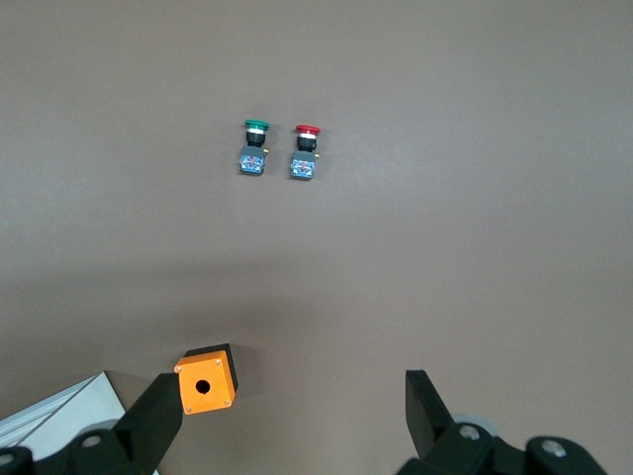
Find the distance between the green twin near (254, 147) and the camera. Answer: 22.7 inches
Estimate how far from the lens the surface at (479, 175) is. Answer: 24.2 inches
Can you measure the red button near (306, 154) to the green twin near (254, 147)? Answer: 3.1 inches
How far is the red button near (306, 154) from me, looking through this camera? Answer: 22.8 inches
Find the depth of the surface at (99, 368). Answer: 24.7 inches
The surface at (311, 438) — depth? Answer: 25.8 inches
